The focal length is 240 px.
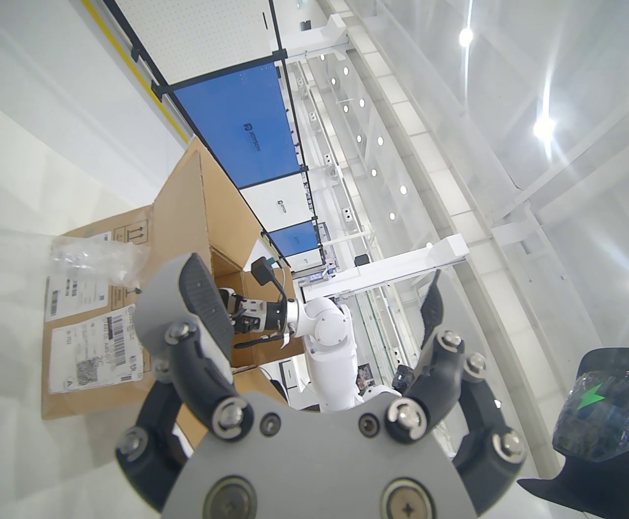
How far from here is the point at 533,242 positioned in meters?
4.07

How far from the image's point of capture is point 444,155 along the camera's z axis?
522.6 cm

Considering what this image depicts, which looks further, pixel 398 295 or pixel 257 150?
pixel 398 295

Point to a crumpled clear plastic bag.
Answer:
(94, 254)

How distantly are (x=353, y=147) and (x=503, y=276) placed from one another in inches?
234.45

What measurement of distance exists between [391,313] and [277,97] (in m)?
6.22

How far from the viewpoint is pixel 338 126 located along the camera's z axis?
314.88 inches

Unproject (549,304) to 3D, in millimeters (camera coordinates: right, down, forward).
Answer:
(4148, 837, 4032)

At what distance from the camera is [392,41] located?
18.616 feet

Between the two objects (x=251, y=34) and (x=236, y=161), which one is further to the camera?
(x=236, y=161)

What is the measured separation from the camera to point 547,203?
3710 millimetres

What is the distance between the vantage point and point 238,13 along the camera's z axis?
1.57m

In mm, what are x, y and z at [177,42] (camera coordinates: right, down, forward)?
(-1089, -1635, 1637)

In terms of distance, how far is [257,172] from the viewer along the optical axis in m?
3.03

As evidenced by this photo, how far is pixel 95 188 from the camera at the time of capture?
0.40m

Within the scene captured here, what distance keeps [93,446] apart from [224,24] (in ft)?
7.96

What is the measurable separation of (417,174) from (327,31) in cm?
490.8
